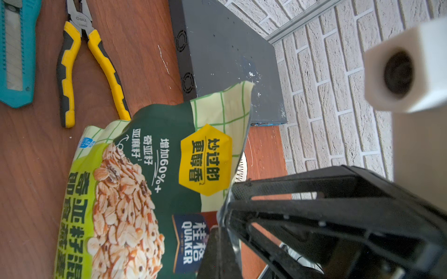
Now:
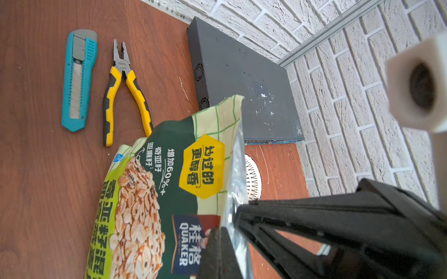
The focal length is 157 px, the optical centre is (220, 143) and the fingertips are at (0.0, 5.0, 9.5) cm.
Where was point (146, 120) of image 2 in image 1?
[118, 96]
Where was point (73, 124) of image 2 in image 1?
[14, 98]
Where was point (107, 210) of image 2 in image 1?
[80, 209]
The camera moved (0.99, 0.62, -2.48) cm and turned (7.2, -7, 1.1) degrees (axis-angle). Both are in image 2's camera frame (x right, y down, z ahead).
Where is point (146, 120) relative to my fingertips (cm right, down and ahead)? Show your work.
In image 1: (118, 96)
Lens distortion: small
Corrected for the turn = (118, 96) rotated by (-7.2, 7, -1.1) degrees = (145, 121)
Parallax in x = 145 - 146 = -1 px, too small to triangulate
Estimated depth: about 27.5 cm
Right of the camera: about -12.9 cm
Down from the camera: about -3.8 cm
Offset = (right, down, depth) - fingertips = (-12.9, -3.8, 27.5) - (0.0, 5.0, 9.5) = (-12.9, -8.8, 18.0) cm
If I closed now, would that point be between the fingertips? no
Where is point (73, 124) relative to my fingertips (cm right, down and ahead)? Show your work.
In image 1: (14, 98)
Lens distortion: small
Corrected for the turn = (14, 98) rotated by (-7.2, 7, -1.1) degrees = (62, 126)
Parallax in x = 62 - 73 = -11 px
Pixels from centre = 62 - 220 = -158 px
Depth = (focal length * move right - pixels from centre * move ahead) / parallax = (157 * 0.99 - (-158) * (-2.48)) / (-11) = (155.43 - 391.84) / (-11) = -236.41 / (-11) = 21.5 cm
Right of the camera = (x - centre x) * depth / focal length = (73 - 220) * 21.5 / 157 = -20.1 cm
Down from the camera = (y - centre y) * depth / focal length = (124 - 143) * 21.5 / 157 = -2.6 cm
Offset = (right, down, depth) - fingertips = (-20.1, -2.6, 21.5) - (0.0, 5.0, 9.5) = (-20.1, -7.6, 12.0) cm
If I closed now, would that point be between the fingertips? no
